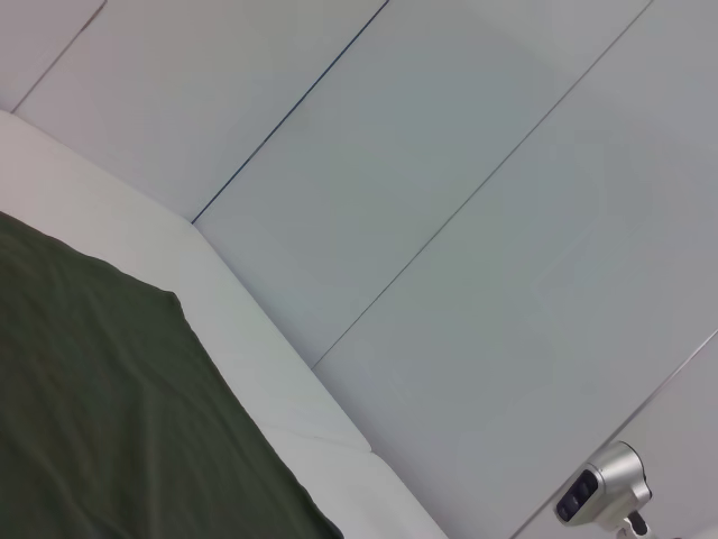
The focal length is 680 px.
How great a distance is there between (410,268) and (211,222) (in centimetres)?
39.1

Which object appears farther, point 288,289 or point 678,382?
point 288,289

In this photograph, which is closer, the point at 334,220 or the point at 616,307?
the point at 616,307

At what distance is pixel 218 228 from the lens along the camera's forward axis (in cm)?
120.7

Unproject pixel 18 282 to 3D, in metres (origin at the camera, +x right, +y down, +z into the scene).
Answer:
(-0.265, 0.007, 0.550)

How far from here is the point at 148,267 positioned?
837mm

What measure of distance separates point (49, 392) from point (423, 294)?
2.094ft

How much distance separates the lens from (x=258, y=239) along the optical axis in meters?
1.168

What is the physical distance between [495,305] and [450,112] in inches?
12.57

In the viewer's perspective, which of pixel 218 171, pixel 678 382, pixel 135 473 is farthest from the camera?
pixel 218 171

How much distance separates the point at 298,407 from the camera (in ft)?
2.773

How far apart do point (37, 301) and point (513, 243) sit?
0.649 m

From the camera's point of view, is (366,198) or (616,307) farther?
(366,198)

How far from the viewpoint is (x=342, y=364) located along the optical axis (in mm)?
1039

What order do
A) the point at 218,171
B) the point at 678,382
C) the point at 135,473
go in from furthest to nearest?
the point at 218,171
the point at 678,382
the point at 135,473

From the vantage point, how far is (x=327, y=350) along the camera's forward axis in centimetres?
106.0

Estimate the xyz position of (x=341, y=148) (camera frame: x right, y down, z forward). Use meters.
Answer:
(-0.017, -0.209, 1.140)

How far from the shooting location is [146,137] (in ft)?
3.519

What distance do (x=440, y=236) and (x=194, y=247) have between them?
0.391 metres

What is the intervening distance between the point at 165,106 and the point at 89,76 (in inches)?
4.91

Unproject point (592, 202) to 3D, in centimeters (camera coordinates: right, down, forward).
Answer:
(33.1, -9.8, 94.5)

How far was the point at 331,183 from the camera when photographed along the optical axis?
1133 mm

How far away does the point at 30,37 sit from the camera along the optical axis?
0.893 metres
